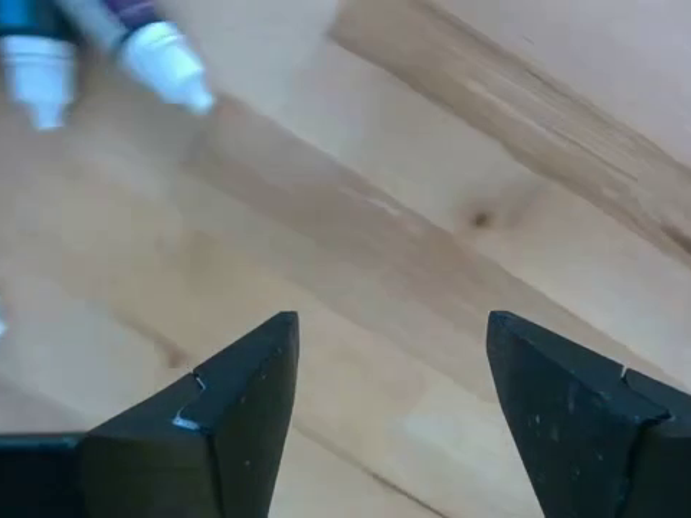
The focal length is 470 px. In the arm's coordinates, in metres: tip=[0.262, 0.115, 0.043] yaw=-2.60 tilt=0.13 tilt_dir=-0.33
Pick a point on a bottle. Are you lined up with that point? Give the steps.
Bottle: pixel (133, 35)
Going straight down, the gripper lands at: (404, 273)
Gap right in the image ≈ -0.076 m
Gap up in the image ≈ 0.073 m
Image right, in the arm's axes = (cos(yaw), sin(yaw)) = (cos(-2.60), sin(-2.60)) = (-0.857, -0.516)
Image up, in the arm's axes = (-sin(yaw), cos(yaw)) = (0.516, -0.857)
Move = gap right · image right + gap up · image up = -0.076 · (-0.857, -0.516) + 0.073 · (0.516, -0.857) = (0.103, -0.023) m
New position = tip + move = (0.262, 0.115) + (0.103, -0.023) = (0.365, 0.092) m
Length of the move = √(0.103² + (-0.023)²) = 0.106 m
Lined up (within 0.02 m)? 0.106 ≥ 0.02, so no
